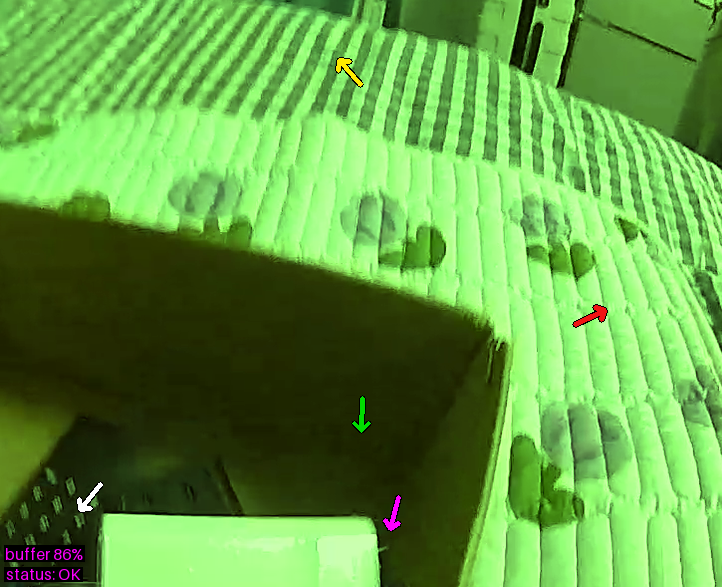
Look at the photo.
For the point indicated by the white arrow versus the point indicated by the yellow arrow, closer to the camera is the point indicated by the white arrow.
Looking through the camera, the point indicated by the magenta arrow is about twenty-two centimetres away.
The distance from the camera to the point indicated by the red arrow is thirty-two centimetres.
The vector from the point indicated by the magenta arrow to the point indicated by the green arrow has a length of four centimetres.
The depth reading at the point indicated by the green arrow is twenty-three centimetres.
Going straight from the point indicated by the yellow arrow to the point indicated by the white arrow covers forty centimetres.
